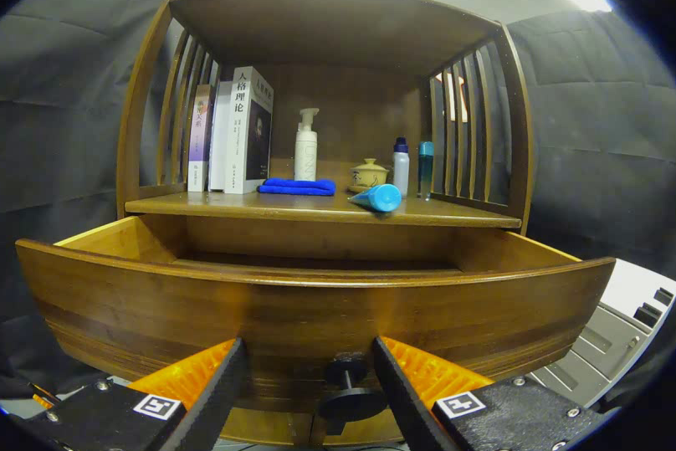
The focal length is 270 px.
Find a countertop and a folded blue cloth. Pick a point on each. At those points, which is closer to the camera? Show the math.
Countertop: pixel (233, 204), depth ~ 31.1 cm
Folded blue cloth: pixel (298, 187), depth ~ 48.6 cm
Depths: 31.1 < 48.6
Closer: countertop
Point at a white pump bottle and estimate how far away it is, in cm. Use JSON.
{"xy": [306, 147], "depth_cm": 53.6}
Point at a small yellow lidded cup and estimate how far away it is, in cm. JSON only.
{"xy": [367, 172], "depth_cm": 51.7}
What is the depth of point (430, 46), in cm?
38.8
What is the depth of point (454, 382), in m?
0.080
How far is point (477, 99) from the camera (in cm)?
39.6
